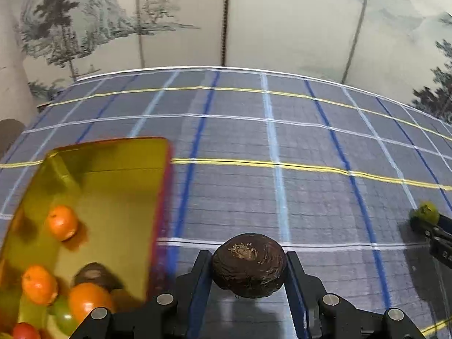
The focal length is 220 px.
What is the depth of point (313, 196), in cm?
25.1
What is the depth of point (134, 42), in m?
0.810
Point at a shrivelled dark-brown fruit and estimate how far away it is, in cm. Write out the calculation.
Position in the image: (248, 264)
Edges: (212, 265), (286, 265)
Apparent size = 286 - 212 = 74 px
Physical size ≈ 3.5 cm
Depth = focal length * physical size / apparent size = 220 * 3.5 / 74 = 10.4 cm
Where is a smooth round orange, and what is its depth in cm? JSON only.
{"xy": [86, 296], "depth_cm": 11.1}
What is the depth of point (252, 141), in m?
0.303
